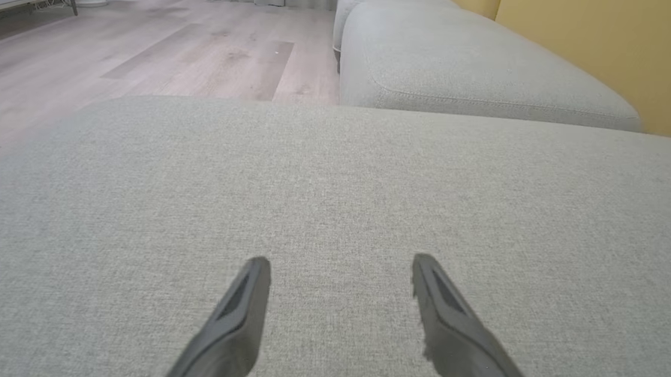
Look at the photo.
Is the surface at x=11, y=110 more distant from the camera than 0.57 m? Yes.
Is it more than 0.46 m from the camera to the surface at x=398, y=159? No.
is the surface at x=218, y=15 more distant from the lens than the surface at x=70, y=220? Yes.
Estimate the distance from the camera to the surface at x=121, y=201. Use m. 0.266 m.
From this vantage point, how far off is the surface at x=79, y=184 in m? 0.285 m.
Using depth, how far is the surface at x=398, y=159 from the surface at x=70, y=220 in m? 0.258 m.
